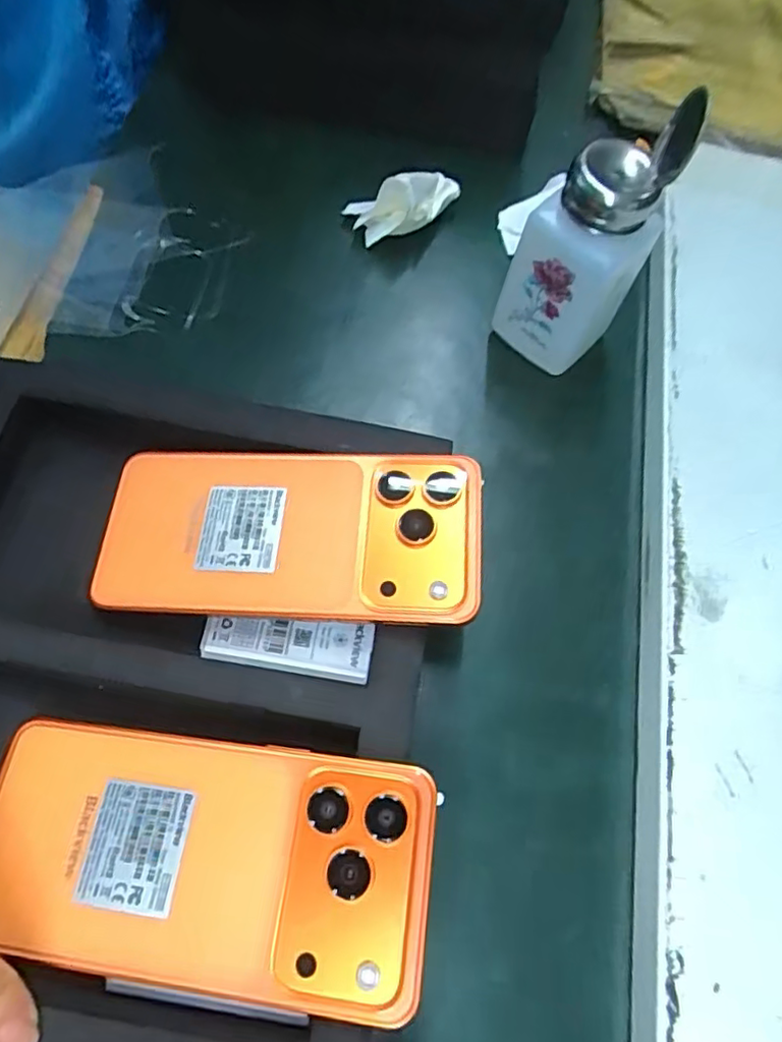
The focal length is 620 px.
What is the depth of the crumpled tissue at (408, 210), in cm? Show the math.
Edge pixels: (364, 245), (457, 182)
Actual size parallel to the image plane ~ 6.6 cm
Size in the image = sqrt((457 - 364)**2 + (245 - 182)**2) = 112 px
Depth = focal length * actual size / size in the image = 620 * 6.6 / 112 = 36.5 cm
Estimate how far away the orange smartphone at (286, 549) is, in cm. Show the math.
Edge pixels: (102, 537), (481, 539)
Actual size parallel to the image plane ~ 16.3 cm
Size in the image = sqrt((481 - 102)**2 + (539 - 537)**2) = 379 px
Depth = focal length * actual size / size in the image = 620 * 16.3 / 379 = 26.7 cm
